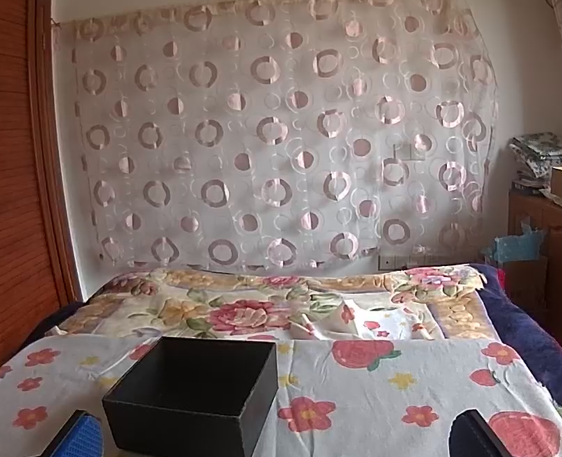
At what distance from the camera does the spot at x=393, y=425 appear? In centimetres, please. About 35 cm.
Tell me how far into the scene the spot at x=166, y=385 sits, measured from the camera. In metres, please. About 0.42 m.
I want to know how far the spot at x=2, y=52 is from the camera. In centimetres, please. About 106 cm.
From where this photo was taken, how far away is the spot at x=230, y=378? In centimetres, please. About 41 cm.
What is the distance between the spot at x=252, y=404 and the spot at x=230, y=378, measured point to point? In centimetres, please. About 9 cm.
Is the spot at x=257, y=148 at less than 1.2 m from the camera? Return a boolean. False
